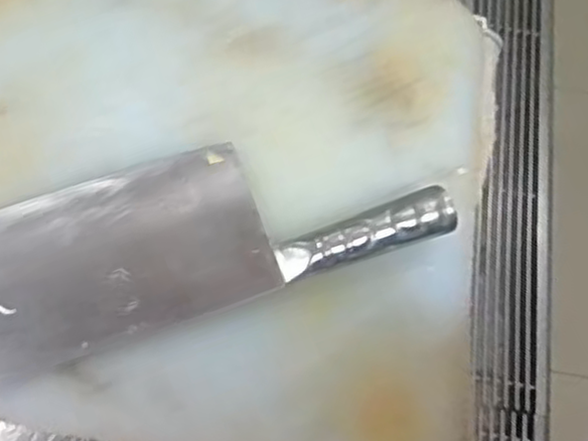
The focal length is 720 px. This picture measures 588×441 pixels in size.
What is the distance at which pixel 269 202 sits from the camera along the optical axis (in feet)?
1.523

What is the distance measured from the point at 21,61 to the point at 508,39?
1413 millimetres

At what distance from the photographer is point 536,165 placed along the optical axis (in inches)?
63.04

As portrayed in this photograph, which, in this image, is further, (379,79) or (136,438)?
(379,79)

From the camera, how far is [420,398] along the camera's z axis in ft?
1.491

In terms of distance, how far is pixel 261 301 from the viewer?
0.434 meters

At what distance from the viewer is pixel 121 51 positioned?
1.536 feet

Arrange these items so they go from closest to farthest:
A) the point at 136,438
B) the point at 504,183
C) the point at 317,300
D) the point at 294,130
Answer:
the point at 136,438 → the point at 317,300 → the point at 294,130 → the point at 504,183

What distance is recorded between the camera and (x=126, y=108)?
460 mm

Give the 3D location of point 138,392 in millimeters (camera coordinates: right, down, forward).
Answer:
(-90, 100, 408)

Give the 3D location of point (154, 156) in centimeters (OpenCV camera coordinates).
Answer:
(-9.0, -4.1, 45.4)

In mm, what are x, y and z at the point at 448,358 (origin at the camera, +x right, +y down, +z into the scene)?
(93, 86, 470)

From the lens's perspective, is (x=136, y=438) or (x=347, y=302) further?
(x=347, y=302)

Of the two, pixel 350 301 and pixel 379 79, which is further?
pixel 379 79

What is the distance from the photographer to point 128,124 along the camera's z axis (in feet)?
1.500

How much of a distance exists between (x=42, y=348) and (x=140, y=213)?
0.329 feet

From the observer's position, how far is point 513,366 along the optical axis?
4.847 ft

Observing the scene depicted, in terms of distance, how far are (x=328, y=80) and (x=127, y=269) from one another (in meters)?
0.193

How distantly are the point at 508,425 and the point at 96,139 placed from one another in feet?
3.941

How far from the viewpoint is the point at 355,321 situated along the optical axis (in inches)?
17.66

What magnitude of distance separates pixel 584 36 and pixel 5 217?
2150 millimetres

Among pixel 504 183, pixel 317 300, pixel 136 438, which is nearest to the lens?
pixel 136 438

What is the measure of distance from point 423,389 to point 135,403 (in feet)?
0.576
